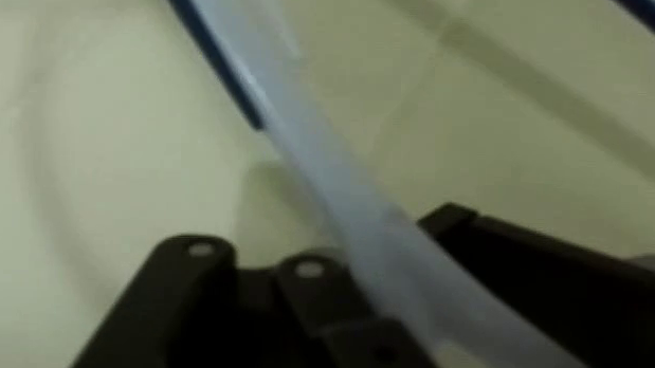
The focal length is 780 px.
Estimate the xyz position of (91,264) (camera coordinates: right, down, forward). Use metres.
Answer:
(-0.058, 0.020, 0.190)

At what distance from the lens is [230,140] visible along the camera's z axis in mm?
209

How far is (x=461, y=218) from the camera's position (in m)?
0.146

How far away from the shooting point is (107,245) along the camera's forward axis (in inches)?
7.60

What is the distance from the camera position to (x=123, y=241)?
19.4 centimetres

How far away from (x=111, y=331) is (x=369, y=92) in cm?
13.0

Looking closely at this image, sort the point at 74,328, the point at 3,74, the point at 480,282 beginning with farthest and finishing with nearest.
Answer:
1. the point at 3,74
2. the point at 74,328
3. the point at 480,282

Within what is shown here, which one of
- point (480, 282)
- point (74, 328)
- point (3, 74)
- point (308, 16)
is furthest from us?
point (308, 16)

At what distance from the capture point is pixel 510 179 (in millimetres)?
220

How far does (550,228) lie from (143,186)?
0.111 m

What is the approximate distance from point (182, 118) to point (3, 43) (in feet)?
0.174

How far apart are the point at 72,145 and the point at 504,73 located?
0.413ft

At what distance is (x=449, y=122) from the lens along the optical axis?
223mm

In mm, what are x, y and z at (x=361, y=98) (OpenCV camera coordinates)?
(10, -24, 221)

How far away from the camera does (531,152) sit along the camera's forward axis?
0.735ft

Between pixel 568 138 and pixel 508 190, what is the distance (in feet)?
0.088

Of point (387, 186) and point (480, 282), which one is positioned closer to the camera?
point (480, 282)

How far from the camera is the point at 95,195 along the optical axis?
197 millimetres

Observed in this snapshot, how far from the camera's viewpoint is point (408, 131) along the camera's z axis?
22.0 centimetres

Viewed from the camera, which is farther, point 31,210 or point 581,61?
point 581,61

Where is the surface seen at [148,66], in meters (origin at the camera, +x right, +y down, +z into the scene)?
(-0.050, -0.033, 0.213)

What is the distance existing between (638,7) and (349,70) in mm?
98

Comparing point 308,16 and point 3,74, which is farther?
point 308,16
